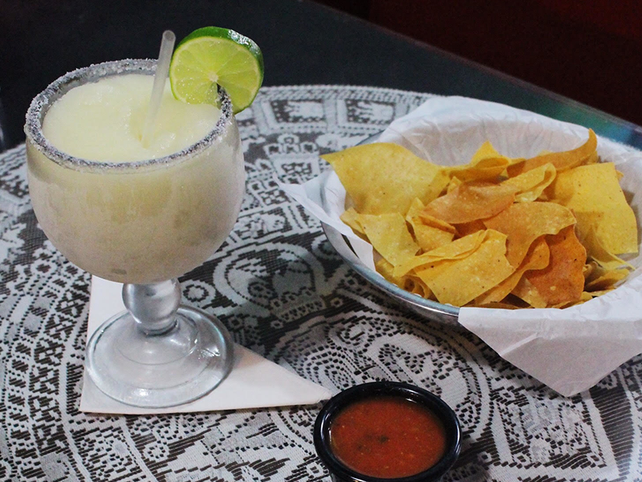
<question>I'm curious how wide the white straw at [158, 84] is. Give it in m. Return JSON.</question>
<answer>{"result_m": 0.005}</answer>
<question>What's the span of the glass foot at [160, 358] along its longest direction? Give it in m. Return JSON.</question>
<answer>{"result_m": 0.081}</answer>
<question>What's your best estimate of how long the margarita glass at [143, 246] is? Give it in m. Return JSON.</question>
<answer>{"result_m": 0.174}</answer>
